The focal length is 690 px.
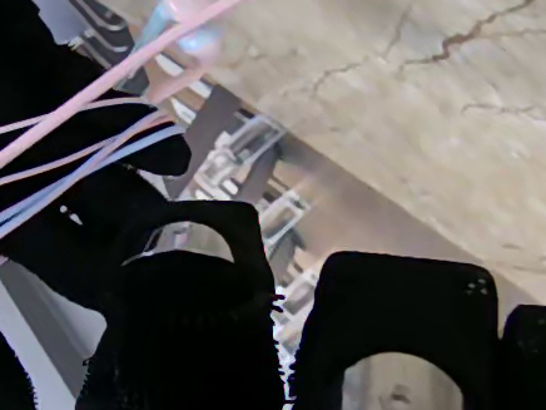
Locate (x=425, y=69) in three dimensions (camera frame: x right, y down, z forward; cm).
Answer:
(7.8, -7.0, 36.5)

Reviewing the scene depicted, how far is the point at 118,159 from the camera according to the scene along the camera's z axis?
0.614 feet

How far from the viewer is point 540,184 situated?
36.1 centimetres

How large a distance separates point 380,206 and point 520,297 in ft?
0.438

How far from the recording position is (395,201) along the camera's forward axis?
1.827ft

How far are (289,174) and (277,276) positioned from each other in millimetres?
107

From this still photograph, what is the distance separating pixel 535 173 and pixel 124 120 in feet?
0.794

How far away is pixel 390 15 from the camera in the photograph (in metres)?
0.351

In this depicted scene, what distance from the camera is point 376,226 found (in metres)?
0.579

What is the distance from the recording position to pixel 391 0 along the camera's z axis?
0.341 m

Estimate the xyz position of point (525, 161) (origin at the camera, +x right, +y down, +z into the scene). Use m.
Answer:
(0.126, -0.022, 0.355)

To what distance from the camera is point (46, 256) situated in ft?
0.614

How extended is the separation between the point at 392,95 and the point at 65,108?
0.278 meters

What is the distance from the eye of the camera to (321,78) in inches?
19.13

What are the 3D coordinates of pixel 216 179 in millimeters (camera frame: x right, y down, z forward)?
(-60, -25, 695)

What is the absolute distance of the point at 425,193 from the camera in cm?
49.5
